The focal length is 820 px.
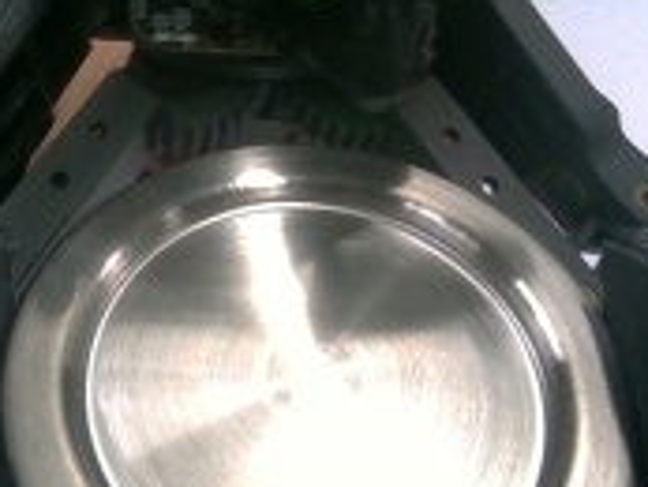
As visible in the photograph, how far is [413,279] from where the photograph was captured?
9.1cm

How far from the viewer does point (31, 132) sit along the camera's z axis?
0.135 m

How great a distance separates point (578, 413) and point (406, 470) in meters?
0.019

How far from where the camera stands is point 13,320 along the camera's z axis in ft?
0.277

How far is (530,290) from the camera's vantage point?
0.093 metres

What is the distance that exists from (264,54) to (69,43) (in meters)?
0.034

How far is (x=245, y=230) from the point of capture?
9.1 cm

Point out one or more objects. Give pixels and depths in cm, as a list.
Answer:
- steel lid (316, 410): 8.2 cm

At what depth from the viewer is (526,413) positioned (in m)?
0.086

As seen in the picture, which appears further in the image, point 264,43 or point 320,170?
point 264,43

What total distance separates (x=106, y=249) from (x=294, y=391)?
2.5cm

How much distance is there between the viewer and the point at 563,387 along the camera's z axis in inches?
3.46

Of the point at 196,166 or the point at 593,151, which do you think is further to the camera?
the point at 593,151

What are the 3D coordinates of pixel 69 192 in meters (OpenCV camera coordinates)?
(-0.040, -0.008, 0.125)

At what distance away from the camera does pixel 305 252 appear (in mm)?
90

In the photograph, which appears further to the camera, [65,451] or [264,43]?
[264,43]

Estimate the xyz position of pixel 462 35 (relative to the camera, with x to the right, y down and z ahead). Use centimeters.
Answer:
(2.4, -3.7, 14.9)
